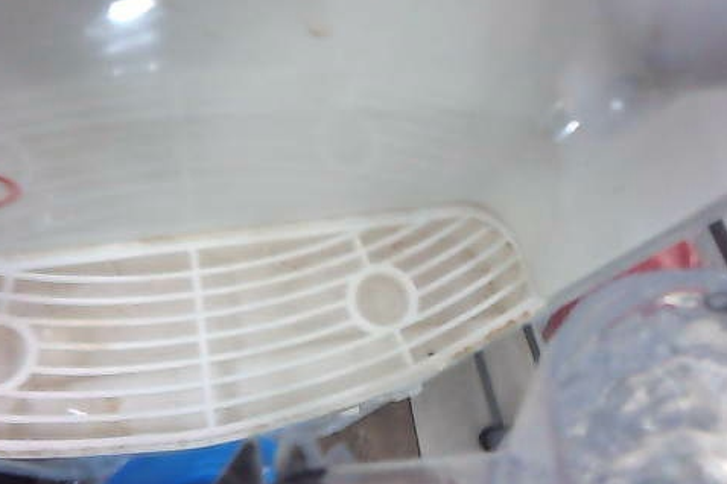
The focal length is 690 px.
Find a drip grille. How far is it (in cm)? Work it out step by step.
Position in the image: (184, 327)
Endpoints: (170, 242), (194, 446)
Span in the image = √((194 - 170)² + (446 - 242)²) = 205 px
Physical span ≈ 6.4 cm
Distance = focal length × physical span / span in the image = 690 × 6.4 / 205 = 21.5 cm
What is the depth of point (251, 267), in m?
0.232
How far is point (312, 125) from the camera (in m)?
0.173
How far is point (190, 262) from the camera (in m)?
0.229
